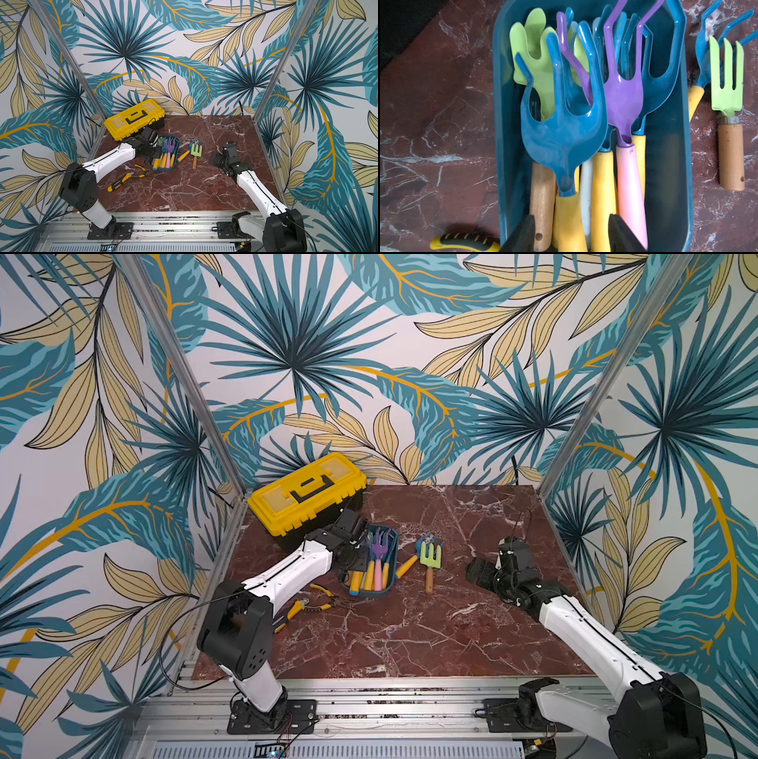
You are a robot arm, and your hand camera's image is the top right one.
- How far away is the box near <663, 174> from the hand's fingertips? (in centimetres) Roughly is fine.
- 12 centimetres.
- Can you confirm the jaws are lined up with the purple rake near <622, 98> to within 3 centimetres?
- No.
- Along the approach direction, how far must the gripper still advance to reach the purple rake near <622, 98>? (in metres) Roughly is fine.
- 0.08 metres.
